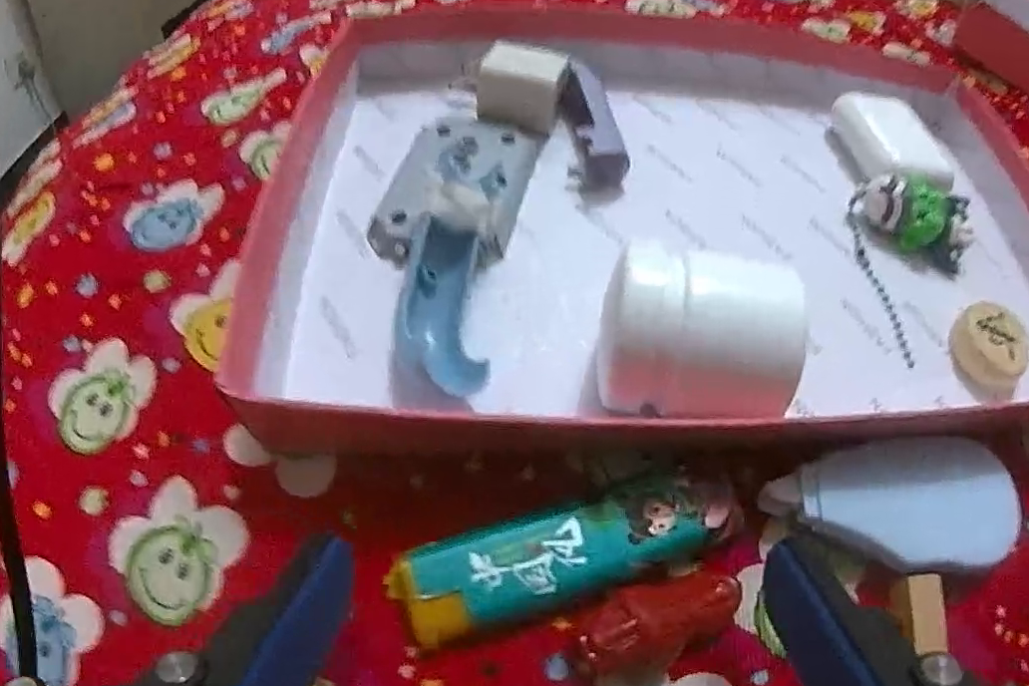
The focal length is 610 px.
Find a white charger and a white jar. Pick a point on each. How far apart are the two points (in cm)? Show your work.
White charger: pixel (881, 135), depth ≈ 20.0 cm
White jar: pixel (705, 332), depth ≈ 12.7 cm
Offset in the image plane ≈ 12.8 cm
Depth offset = 20.0 - 12.7 = 7.3 cm
Total distance = √(offset in the image plane² + depth offset²) = √(12.8² + 7.3²) = 14.7 cm
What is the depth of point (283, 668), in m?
0.080
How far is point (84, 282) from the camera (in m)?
0.169
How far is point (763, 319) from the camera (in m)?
0.126
